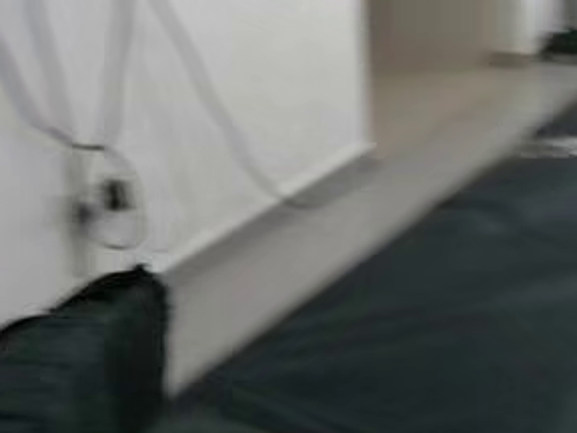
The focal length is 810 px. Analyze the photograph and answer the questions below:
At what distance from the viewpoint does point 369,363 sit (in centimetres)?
34.5

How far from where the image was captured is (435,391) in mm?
323

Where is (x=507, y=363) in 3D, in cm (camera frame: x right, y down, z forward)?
(9.3, 6.2, 33.3)

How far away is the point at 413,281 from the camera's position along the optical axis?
404mm

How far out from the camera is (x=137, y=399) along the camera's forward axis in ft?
0.293

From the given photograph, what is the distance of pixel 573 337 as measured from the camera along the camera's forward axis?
346 mm

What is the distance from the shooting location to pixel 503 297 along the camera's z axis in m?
0.381

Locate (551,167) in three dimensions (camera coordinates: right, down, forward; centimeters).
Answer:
(17.6, -3.3, 52.7)

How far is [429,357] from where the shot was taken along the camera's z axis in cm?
34.4

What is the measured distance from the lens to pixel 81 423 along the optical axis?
73 mm

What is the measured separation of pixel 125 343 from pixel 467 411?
0.246m

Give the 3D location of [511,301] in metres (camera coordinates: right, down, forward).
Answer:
(0.107, 0.041, 0.379)

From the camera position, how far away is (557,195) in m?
0.482
